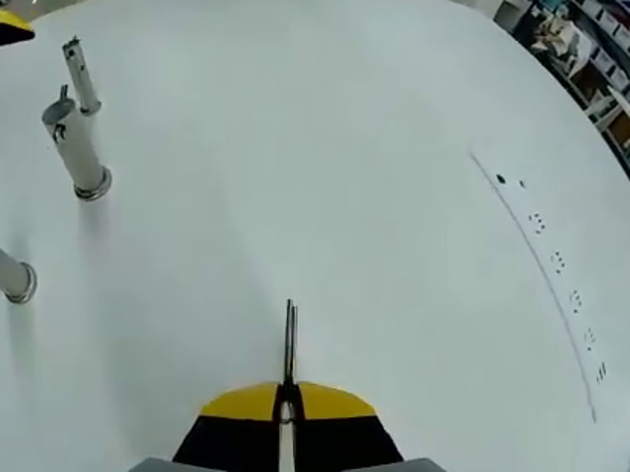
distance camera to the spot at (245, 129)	216 mm
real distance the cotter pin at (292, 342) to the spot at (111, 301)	97 mm
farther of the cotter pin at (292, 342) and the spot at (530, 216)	the spot at (530, 216)
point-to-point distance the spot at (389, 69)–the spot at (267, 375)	313 mm
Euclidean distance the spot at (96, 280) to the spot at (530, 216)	349 mm
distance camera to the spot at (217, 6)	309 mm
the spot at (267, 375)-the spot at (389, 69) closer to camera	the spot at (267, 375)
